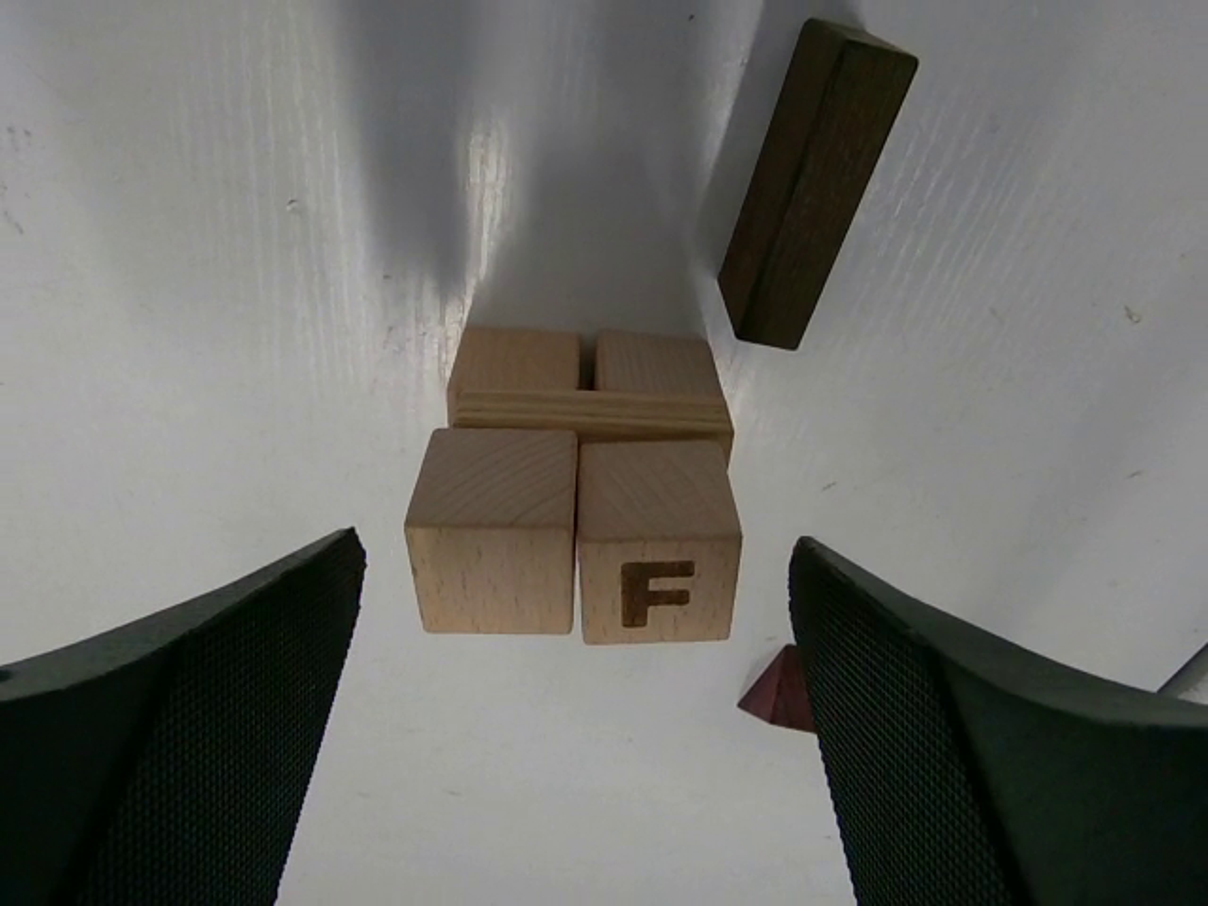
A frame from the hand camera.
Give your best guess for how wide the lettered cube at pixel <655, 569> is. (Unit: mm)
It's about 29 mm across.
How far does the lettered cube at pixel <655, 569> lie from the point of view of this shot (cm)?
Close to 13.7 cm.
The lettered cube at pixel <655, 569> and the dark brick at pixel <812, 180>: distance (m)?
About 0.079 m, straight-line.
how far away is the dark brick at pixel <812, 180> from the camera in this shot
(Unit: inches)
5.4 in or so.
